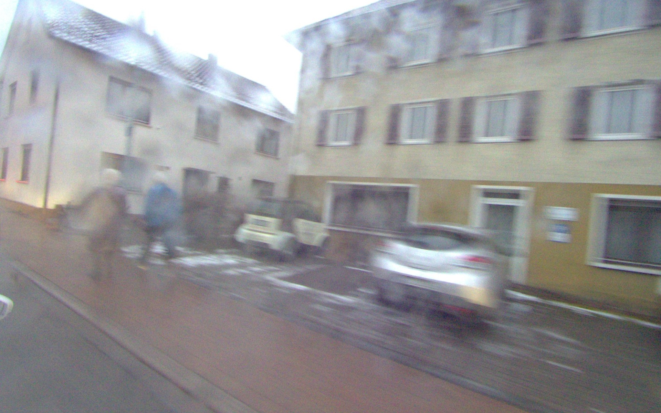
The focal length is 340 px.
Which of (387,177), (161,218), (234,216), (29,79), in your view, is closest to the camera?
(161,218)

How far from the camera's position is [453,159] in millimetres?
9613

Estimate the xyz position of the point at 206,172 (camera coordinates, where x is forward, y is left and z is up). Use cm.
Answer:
(1569, 579, 193)

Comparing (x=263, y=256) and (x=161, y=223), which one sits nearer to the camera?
(x=161, y=223)

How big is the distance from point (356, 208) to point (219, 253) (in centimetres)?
509

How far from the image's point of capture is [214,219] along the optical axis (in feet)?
32.3

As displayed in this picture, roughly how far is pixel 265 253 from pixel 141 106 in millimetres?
9617

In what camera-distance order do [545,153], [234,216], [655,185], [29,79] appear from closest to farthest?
1. [655,185]
2. [545,153]
3. [234,216]
4. [29,79]

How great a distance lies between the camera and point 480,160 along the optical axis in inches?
363

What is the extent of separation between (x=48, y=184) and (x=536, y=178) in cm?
1510

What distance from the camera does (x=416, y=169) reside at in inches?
401

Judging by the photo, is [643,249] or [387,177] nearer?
[643,249]

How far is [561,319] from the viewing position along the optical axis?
5971 mm

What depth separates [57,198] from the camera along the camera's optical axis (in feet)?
38.9

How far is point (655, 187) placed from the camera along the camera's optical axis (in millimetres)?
7267

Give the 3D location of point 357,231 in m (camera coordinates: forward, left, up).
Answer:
(10.94, -0.81, -0.47)

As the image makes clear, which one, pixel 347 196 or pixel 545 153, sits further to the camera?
pixel 347 196

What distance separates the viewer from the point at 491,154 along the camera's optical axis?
29.8 ft

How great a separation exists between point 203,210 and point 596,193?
9.69 metres

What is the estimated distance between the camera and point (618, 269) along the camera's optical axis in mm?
7541

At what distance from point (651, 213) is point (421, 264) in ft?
21.3

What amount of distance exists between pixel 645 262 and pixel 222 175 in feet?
50.5

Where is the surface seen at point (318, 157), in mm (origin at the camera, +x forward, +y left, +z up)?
(12235, 491, 2019)
